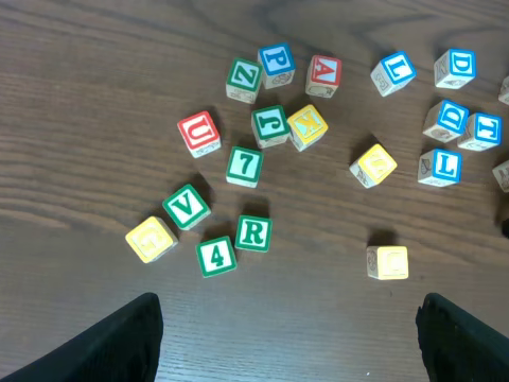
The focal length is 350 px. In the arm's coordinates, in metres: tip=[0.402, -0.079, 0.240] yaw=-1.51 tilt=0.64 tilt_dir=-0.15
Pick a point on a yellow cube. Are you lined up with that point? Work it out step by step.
Yellow cube: at (387, 258)
Going straight down, the gripper lands at: (246, 268)
Gap right in the picture: about 0.130 m
Gap up in the picture: about 0.011 m
Picture right, in the arm's axes = (cos(yaw), sin(yaw)) = (cos(-1.51), sin(-1.51)) = (0.061, -0.998)
Picture up, in the arm's axes = (-sin(yaw), cos(yaw)) = (0.998, 0.061)
Move = gap right * picture right + gap up * picture up = 0.130 * (0.061, -0.998) + 0.011 * (0.998, 0.061) = (0.019, -0.129) m
Goal = tip + move = (0.402, -0.079) + (0.019, -0.129) = (0.421, -0.208) m
Length of the move = sqrt(0.019^2 + (-0.129)^2) = 0.130 m
Lined up (within 0.02 m)? 0.130 >= 0.02, so no
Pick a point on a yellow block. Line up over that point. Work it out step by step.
Yellow block: at (375, 162)
Going straight down, the gripper lands at: (246, 268)
Gap right in the picture: about 0.120 m
Gap up in the picture: about 0.102 m
Picture right, in the arm's axes = (cos(yaw), sin(yaw)) = (cos(-1.51), sin(-1.51)) = (0.061, -0.998)
Picture up, in the arm's axes = (-sin(yaw), cos(yaw)) = (0.998, 0.061)
Move = gap right * picture right + gap up * picture up = 0.120 * (0.061, -0.998) + 0.102 * (0.998, 0.061) = (0.109, -0.114) m
Goal = tip + move = (0.402, -0.079) + (0.109, -0.114) = (0.511, -0.193) m
Length of the move = sqrt(0.109^2 + (-0.114)^2) = 0.158 m
Lined up to begin with (within 0.02 m)? 0.158 >= 0.02, so no
